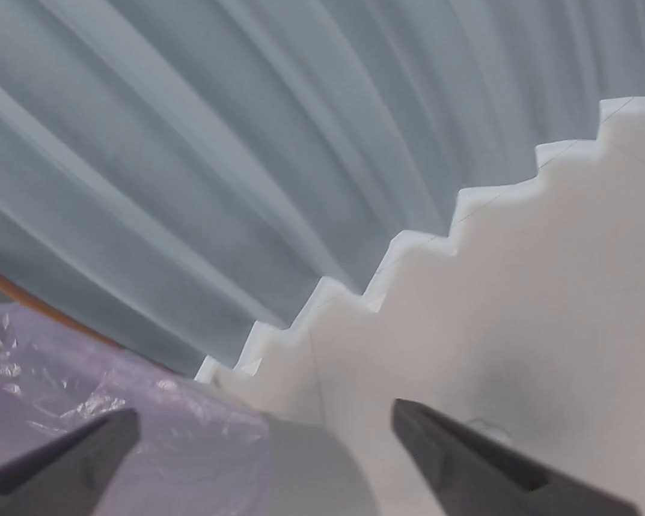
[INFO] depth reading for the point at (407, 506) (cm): 37.8
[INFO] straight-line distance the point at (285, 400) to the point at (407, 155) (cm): 53.9
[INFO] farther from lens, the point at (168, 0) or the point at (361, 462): point at (361, 462)
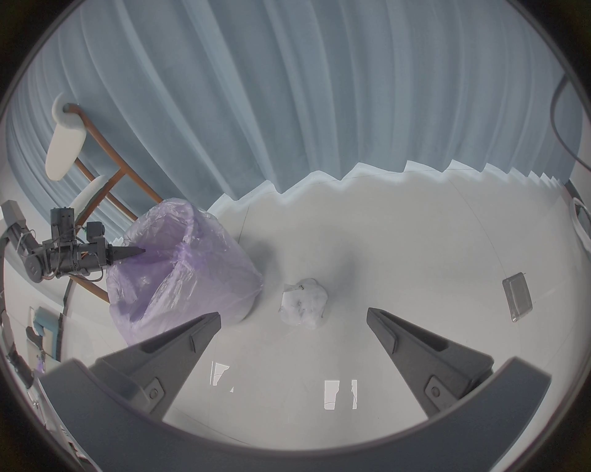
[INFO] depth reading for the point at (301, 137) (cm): 47.4
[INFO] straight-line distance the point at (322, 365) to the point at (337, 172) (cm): 54.4
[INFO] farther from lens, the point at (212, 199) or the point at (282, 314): point at (212, 199)
